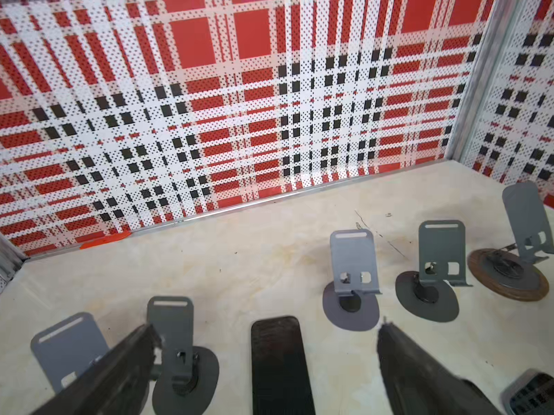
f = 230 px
Not the pixel distance, the real one: how far is the black phone at pixel (x=279, y=367) from the empty dark grey phone stand at pixel (x=177, y=334)? Roughly is fine. Don't use digits. one hundred forty-two millimetres
Is the empty dark grey phone stand at pixel (x=177, y=334) farther from the camera than point (x=76, y=189), or is it the other way around? point (x=76, y=189)
Need depth of the black phone at pixel (x=279, y=367) from the camera. Roughly is fine. Don't use digits. three hundred ten millimetres
I need to know which is nearer the camera, point (x=382, y=394) or point (x=69, y=230). point (x=382, y=394)
How far into the scene is point (x=530, y=63), counting from the camera? Roughly is fine. Don't use digits. five hundred thirty-four millimetres
